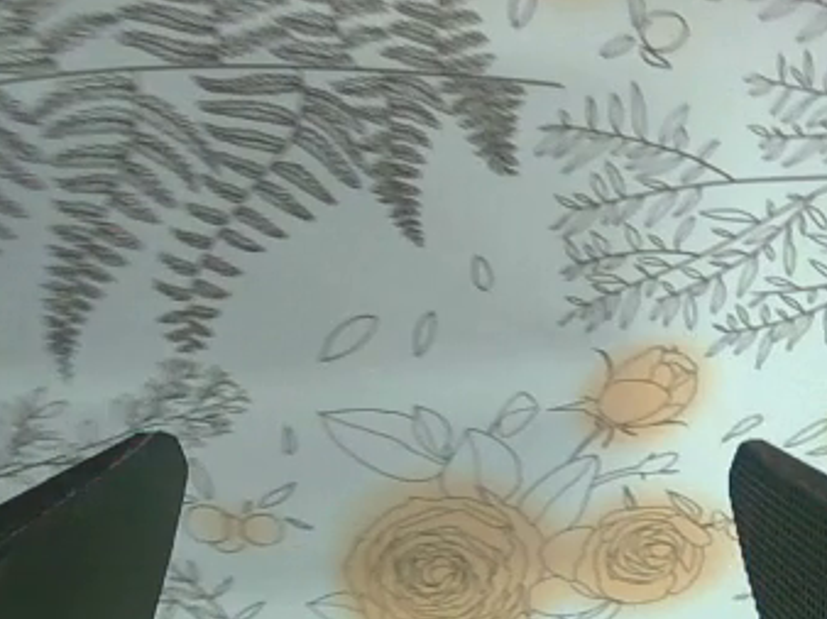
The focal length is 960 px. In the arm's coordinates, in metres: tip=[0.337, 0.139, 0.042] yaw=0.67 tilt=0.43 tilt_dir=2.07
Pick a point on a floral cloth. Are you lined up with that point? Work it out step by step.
Floral cloth: pixel (463, 233)
Where the gripper would land: (439, 371)
Offset right in the picture ~ 0.004 m
Offset up in the picture ~ 0.026 m
Picture right, in the arm's axes = (cos(yaw), sin(yaw)) = (cos(0.67), sin(0.67)) = (0.784, 0.621)
Picture up, in the arm's axes = (-sin(yaw), cos(yaw)) = (-0.621, 0.784)
Move = offset right * picture right + offset up * picture up = 0.004 * (0.784, 0.621) + 0.026 * (-0.621, 0.784) = (-0.013, 0.023) m
Target = tip + move = (0.337, 0.139) + (-0.013, 0.023) = (0.324, 0.162) m
Distance to move = sqrt((-0.013)**2 + 0.023**2) = 0.026 m
Lined up (within 0.02 m)? 0.026 >= 0.02, so no
